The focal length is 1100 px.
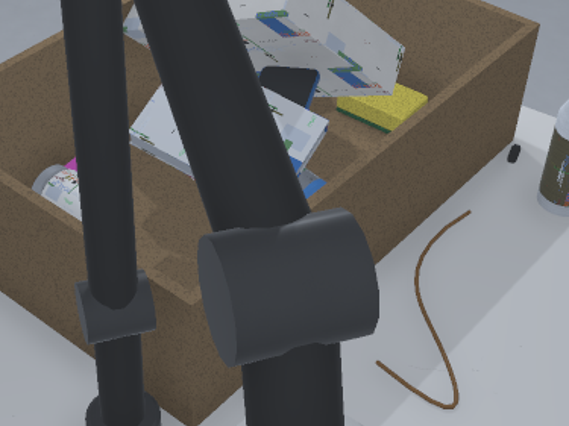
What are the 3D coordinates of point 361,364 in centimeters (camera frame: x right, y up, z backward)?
(7.7, -15.2, -111.5)

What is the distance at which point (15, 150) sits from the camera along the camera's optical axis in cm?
125.2

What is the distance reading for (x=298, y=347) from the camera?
1.394ft

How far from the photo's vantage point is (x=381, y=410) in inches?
42.26

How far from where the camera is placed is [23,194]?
1025 millimetres

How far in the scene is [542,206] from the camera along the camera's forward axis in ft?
4.298

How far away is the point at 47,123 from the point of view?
1.276 meters

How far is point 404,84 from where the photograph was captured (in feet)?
4.779

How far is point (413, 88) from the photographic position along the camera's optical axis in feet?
4.759

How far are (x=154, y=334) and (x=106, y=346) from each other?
3.21 inches

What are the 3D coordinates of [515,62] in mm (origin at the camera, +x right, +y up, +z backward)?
(264, 173, -1286)

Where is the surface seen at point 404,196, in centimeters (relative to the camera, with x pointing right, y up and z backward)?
(12.9, 1.8, -120.0)

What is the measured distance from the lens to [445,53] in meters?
1.388
